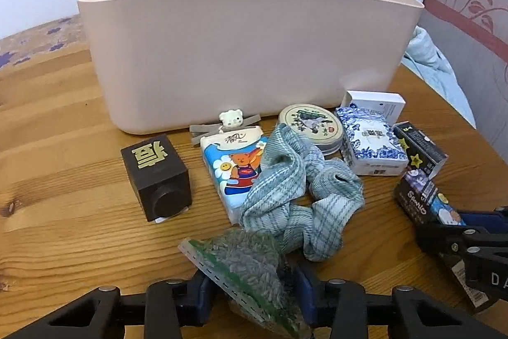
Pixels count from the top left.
Input: Any idea how far the plaid cloth at 298,192 is from the dark cube box at 156,181? Measure in inches.
Output: Estimated: 3.2 inches.
Input: Give an estimate of the distance between the bear tissue pack at 234,167 and the blue-white patterned box at 373,144. Measure in inches.
Output: About 4.4 inches.
Input: What is the true 3D distance from the small bear clip at 230,119 to the tall beige bin at 249,46? Measure in inches.
Output: Approximately 2.3 inches.
Input: Depth estimate for the bear tissue pack, please. Measure in inches.
Output: 7.6 inches, roughly.
Input: Does the dark cube box at 156,181 stretch wider than 0.79 inches?
Output: yes
Input: I'd like the distance from the camera to the round tin. Measure in inches.
Output: Around 9.2 inches.
